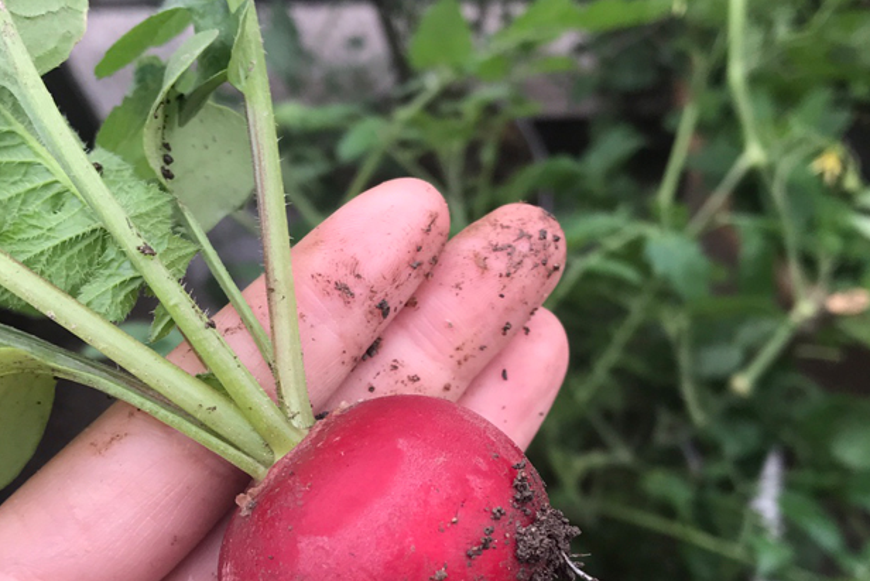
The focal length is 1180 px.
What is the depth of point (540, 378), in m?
0.206
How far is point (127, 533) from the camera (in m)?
0.174
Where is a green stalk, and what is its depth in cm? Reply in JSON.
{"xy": [273, 222], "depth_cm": 17.2}
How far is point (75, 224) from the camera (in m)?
0.170
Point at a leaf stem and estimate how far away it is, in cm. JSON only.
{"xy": [153, 267], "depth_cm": 16.6}
